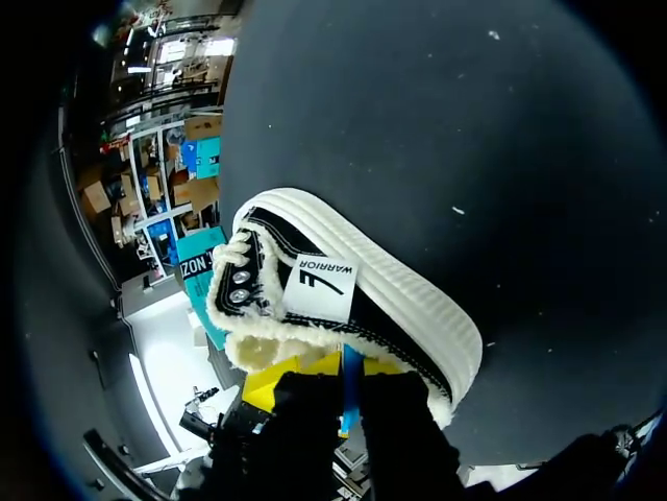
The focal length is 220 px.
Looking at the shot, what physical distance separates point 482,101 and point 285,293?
135 millimetres

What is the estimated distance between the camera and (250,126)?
23.3 cm

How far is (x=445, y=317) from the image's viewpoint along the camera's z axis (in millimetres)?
101

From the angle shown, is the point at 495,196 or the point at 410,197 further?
the point at 410,197

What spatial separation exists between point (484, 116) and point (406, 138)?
4.4cm

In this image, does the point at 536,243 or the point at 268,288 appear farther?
the point at 268,288

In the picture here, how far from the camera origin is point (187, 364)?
2443 mm

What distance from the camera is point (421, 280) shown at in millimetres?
119

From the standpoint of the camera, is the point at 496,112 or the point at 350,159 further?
the point at 350,159

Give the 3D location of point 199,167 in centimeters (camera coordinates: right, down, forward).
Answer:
(-95.3, -63.3, 106.7)

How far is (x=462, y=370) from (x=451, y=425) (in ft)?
0.34

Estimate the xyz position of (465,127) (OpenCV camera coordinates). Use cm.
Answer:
(5.4, -6.3, 7.5)

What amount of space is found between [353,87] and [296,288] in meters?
0.13

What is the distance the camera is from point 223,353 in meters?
2.54

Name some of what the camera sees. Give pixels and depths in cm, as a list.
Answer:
- shoe (354, 303): 10.9 cm

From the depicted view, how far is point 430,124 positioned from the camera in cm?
8.6

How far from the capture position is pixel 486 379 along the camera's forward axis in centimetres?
10.5

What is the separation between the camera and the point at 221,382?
2358 mm
